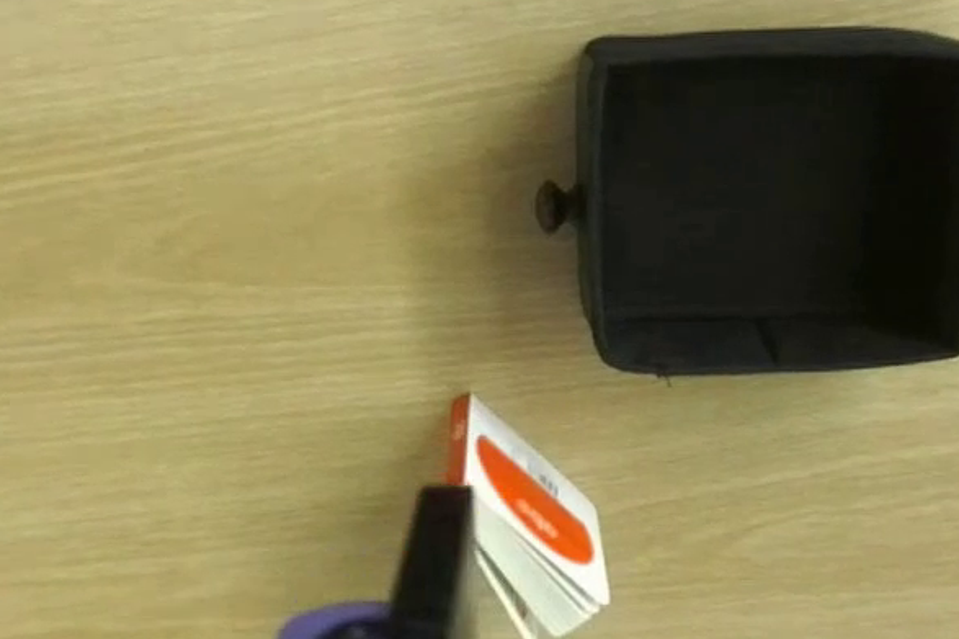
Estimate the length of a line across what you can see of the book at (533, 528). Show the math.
Physical span ≈ 12.2 cm
Edges: (480, 399), (576, 629)
Span in the image = √((576 − 480)² + (629 − 399)²) = 249 px
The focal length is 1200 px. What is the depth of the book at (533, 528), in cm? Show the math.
Depth = focal length × physical span / span in the image = 1200 × 12.2 / 249 = 58.8 cm
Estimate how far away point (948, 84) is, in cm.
50.6
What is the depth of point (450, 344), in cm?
58.3
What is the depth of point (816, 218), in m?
0.564
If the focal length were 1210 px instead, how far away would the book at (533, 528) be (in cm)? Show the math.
Depth = focal length × physical span / span in the image = 1210 × 12.2 / 249 = 59.3 cm
